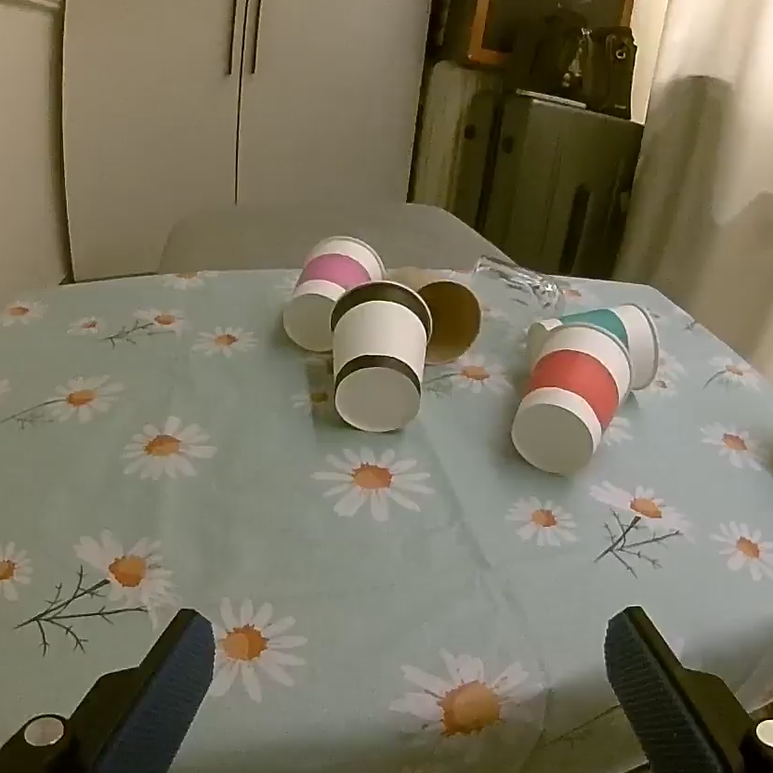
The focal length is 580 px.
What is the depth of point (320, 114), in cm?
132.7
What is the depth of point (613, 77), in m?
1.041
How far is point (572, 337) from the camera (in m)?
0.371
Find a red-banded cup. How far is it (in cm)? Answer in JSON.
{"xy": [578, 386], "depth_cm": 33.7}
